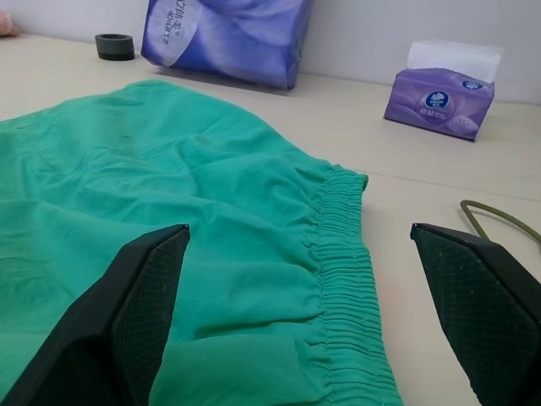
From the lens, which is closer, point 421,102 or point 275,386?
point 275,386

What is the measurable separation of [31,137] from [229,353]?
272 millimetres

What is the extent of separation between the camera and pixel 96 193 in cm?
22.0

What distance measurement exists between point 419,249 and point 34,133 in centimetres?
32.6

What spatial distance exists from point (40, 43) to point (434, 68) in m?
0.690

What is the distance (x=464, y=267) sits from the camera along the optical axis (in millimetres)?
77

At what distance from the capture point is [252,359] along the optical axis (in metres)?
0.127

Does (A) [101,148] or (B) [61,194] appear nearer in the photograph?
(B) [61,194]

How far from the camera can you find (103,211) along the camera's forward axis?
0.211 meters

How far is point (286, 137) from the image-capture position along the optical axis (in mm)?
370

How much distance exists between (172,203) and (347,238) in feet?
0.356

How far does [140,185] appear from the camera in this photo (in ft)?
0.753

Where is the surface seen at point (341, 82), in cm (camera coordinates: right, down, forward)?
(12.9, -20.7, 57.3)

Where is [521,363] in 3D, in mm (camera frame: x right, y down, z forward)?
(47, 29, 60)

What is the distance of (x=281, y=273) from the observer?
0.556ft

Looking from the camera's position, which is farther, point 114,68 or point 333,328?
point 114,68

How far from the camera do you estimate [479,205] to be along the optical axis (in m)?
0.274

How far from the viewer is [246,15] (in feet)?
1.540

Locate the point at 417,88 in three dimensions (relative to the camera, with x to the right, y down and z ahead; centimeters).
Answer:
(19.3, -14.6, 42.3)

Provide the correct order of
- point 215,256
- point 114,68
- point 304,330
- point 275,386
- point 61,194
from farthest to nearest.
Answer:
1. point 114,68
2. point 61,194
3. point 215,256
4. point 304,330
5. point 275,386

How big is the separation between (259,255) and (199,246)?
1.32 inches

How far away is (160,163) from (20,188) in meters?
0.096

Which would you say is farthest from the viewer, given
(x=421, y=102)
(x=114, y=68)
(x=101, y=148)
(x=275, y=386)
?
(x=114, y=68)
